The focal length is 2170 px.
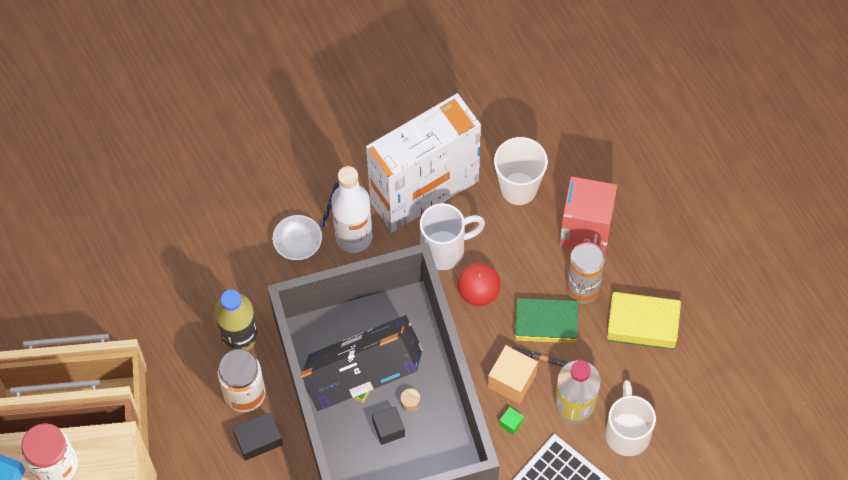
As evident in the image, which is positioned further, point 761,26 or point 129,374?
point 761,26

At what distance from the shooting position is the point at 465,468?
323.8 cm

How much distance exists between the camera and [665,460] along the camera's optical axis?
3.365m

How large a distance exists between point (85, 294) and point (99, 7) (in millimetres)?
529

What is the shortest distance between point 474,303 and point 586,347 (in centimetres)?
19.1

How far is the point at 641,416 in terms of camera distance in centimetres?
338.0

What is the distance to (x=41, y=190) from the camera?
3561 mm

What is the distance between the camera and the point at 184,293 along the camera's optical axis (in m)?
3.485

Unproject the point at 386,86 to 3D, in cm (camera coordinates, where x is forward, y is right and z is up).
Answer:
(363.2, -6.3, 25.7)

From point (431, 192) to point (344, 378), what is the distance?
36.8 centimetres

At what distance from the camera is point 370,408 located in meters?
3.401

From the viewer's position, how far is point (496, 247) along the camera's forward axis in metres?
3.512

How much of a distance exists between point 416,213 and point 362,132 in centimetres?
18.1

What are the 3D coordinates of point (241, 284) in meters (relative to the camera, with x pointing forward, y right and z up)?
(3.491, -0.294, -0.072)

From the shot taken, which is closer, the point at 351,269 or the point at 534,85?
the point at 351,269

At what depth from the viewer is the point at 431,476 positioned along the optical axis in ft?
10.609
